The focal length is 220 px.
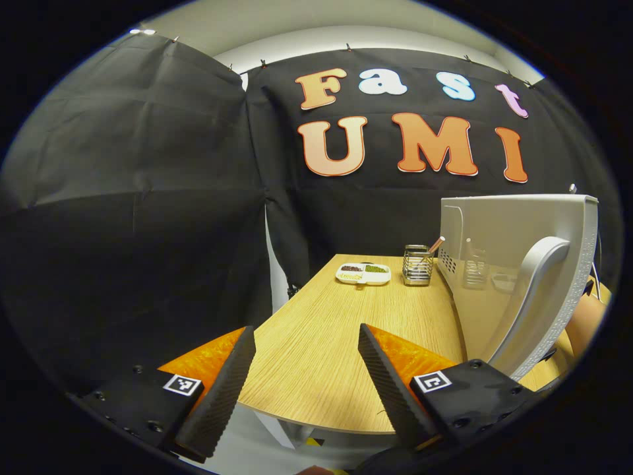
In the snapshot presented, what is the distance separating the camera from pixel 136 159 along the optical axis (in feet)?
1.337

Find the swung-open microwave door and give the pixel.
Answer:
[513, 264]

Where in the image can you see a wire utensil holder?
(417, 264)

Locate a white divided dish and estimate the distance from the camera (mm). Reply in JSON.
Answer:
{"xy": [364, 272], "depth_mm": 636}

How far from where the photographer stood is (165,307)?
0.517 metres

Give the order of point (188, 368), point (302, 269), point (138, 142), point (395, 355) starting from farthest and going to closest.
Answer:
point (302, 269)
point (138, 142)
point (395, 355)
point (188, 368)

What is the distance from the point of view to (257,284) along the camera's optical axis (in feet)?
3.272

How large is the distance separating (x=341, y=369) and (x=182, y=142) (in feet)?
2.766

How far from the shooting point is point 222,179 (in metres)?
0.758

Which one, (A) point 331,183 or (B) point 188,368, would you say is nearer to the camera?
(B) point 188,368

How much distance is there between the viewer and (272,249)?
1.114m

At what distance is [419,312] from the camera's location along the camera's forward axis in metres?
0.385

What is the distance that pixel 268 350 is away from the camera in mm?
281

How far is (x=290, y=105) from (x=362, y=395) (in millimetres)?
1242

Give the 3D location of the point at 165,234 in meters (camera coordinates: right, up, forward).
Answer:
(-0.454, 0.012, 0.521)

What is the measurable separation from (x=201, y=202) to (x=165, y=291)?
36.8cm

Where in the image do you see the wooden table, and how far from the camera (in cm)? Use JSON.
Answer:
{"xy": [328, 342], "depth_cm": 30.8}

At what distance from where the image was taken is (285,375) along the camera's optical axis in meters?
0.226

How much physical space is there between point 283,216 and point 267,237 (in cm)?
15.0

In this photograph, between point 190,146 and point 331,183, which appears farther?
point 331,183

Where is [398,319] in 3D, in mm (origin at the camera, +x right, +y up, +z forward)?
(166, -183, 368)
